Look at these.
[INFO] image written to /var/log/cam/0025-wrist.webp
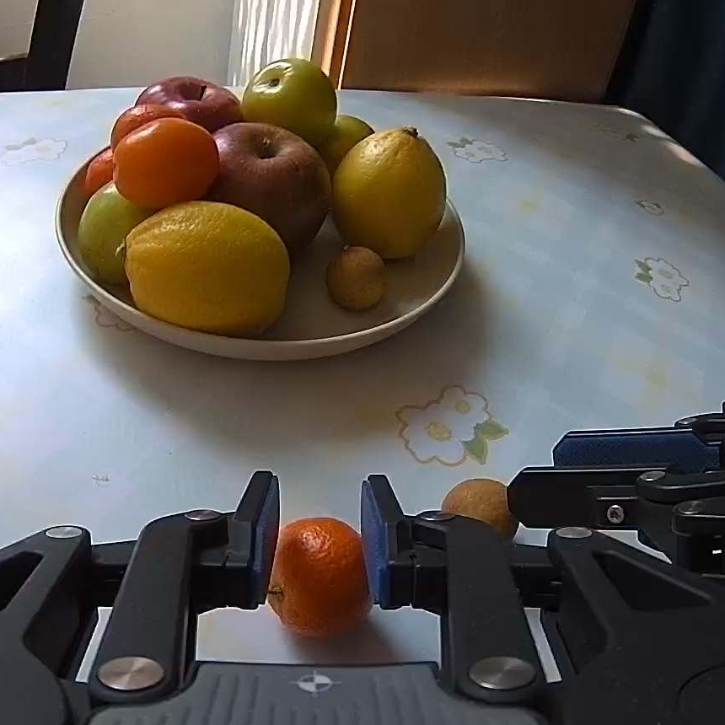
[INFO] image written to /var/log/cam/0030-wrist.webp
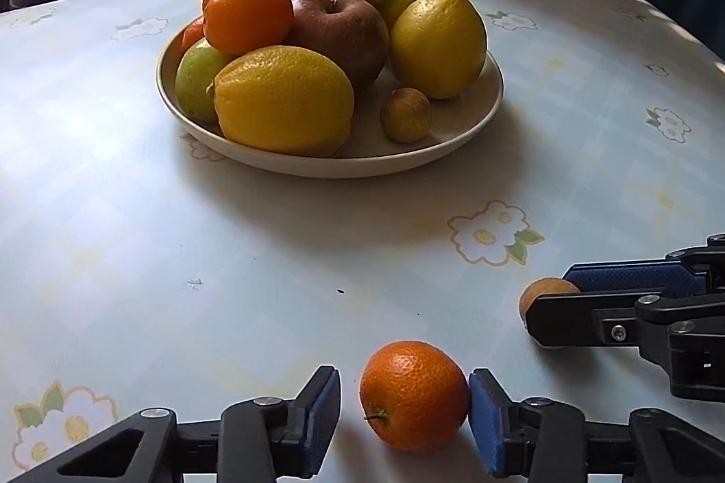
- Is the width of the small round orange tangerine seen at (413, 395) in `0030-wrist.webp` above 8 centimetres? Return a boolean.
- False
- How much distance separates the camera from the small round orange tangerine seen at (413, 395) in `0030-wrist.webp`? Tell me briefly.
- Around 13.7 centimetres.
